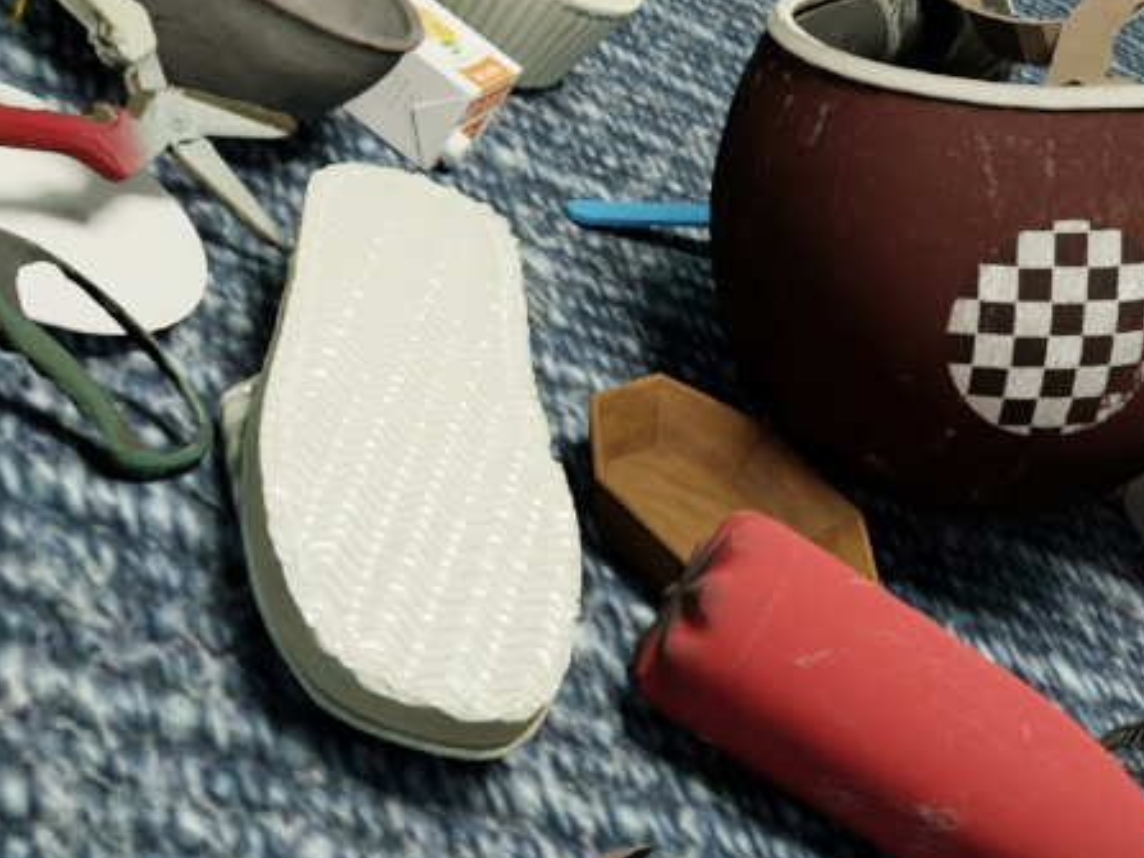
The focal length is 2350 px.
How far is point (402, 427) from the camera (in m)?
0.730
